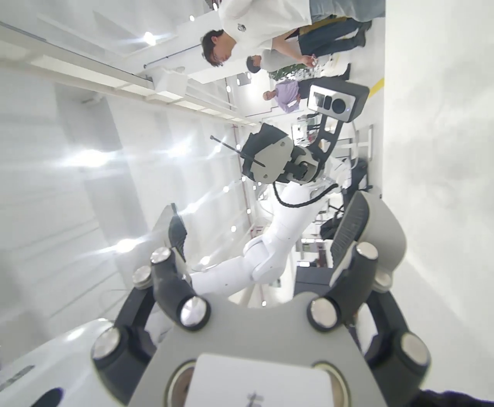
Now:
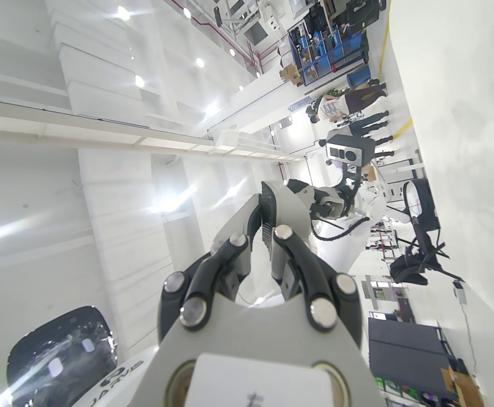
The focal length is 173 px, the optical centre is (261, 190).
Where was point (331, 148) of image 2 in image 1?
[315, 94]
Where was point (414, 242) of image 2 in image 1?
[340, 209]
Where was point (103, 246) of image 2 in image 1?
out of view
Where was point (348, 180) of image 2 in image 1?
[322, 141]
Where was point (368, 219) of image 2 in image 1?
[337, 185]
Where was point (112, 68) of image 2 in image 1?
out of view
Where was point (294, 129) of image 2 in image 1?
[252, 90]
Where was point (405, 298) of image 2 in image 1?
[324, 249]
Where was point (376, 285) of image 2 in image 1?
[305, 241]
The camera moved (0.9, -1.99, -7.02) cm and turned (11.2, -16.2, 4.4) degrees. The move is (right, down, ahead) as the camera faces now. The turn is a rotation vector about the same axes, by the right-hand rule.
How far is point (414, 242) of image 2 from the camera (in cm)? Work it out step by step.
In image 1: (340, 209)
Lens distortion: small
Corrected for the turn = (340, 209) rotated by (-11.2, 16.2, -4.4) degrees = (419, 242)
Disparity in x = 419 - 414 = 5 px, too small to triangulate
Depth by eye ≈ 219.0 cm
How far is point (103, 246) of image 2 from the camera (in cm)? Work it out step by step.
In image 1: out of view, so can't triangulate
Depth by eye ≈ 361.4 cm
